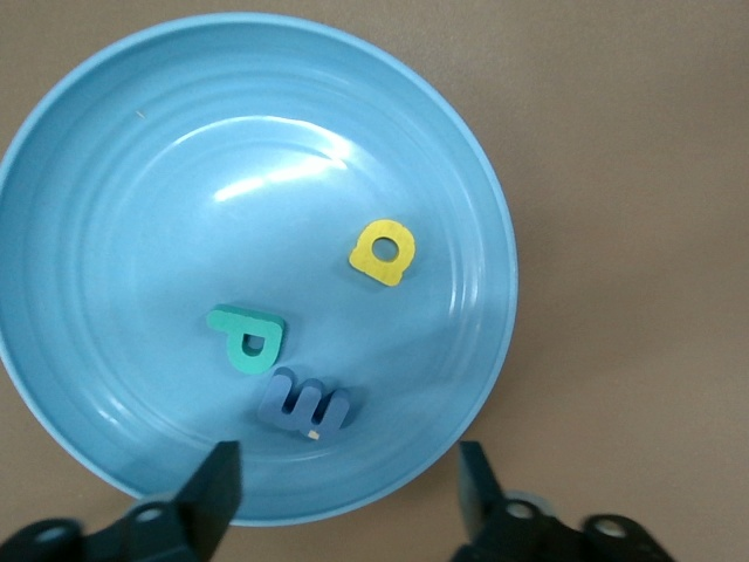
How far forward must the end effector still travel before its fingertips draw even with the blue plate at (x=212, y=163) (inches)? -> approximately 0.9 in
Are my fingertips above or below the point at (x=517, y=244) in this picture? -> below
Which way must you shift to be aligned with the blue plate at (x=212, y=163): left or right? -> left
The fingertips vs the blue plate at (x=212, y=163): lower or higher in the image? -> lower
